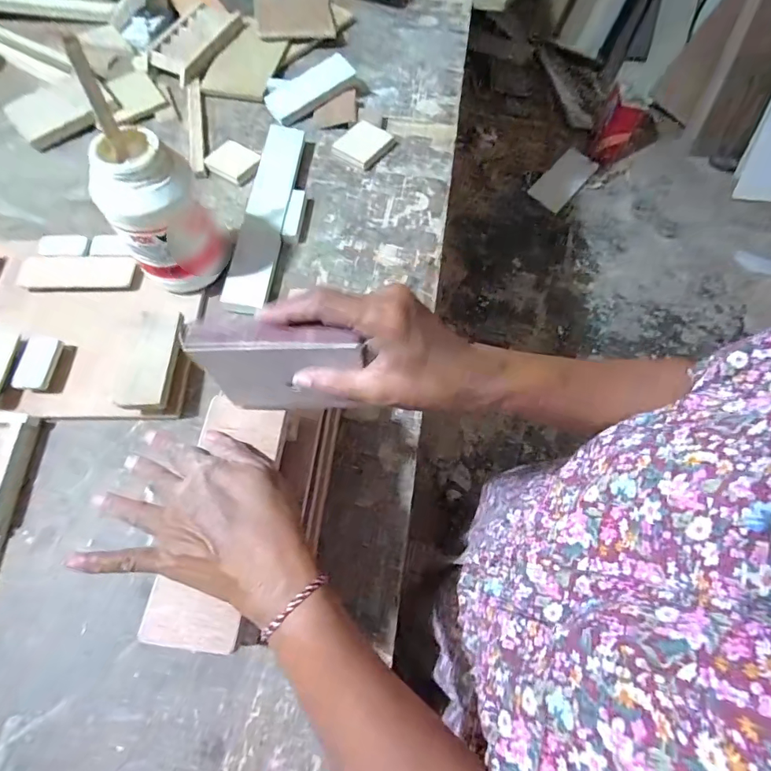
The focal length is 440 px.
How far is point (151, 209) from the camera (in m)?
0.428
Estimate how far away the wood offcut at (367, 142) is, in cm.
65.9
